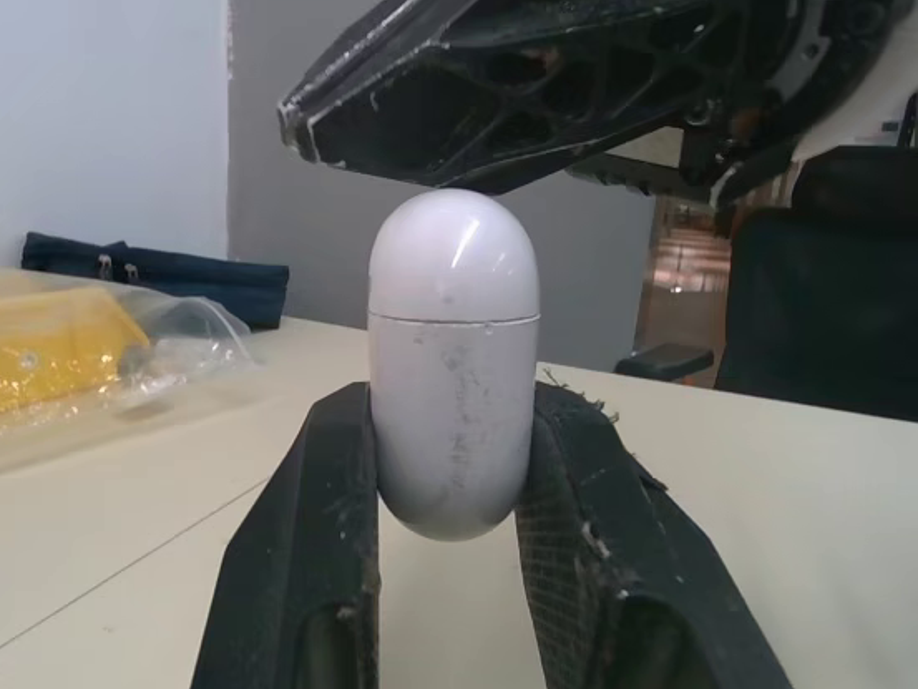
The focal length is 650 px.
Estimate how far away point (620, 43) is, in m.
0.086
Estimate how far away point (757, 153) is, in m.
0.113
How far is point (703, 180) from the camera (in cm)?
11.6
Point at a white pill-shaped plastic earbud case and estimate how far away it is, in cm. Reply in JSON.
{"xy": [454, 362], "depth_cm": 7.4}
